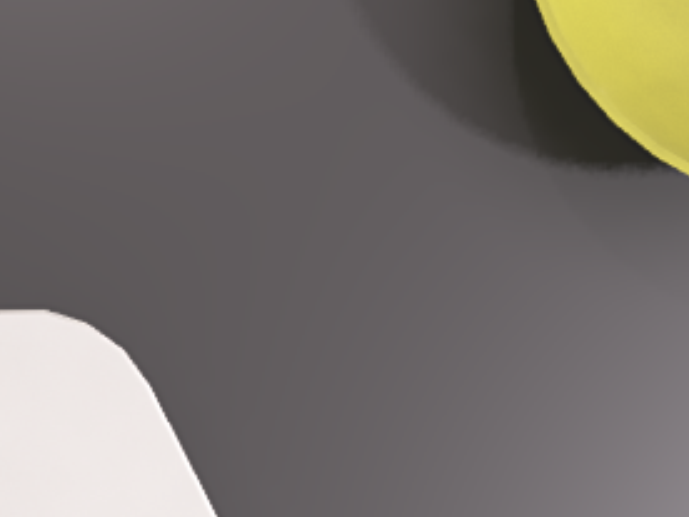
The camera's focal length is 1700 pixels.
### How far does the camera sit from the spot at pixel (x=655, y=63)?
approx. 0.512 metres

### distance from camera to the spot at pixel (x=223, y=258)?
approx. 0.486 metres

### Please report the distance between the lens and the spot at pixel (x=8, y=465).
approx. 0.378 metres

